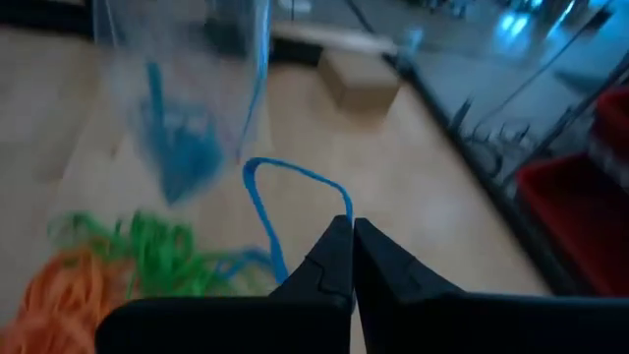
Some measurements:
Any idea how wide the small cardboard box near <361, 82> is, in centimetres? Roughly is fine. ~13 centimetres
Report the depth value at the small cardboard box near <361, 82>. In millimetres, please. ~495 millimetres
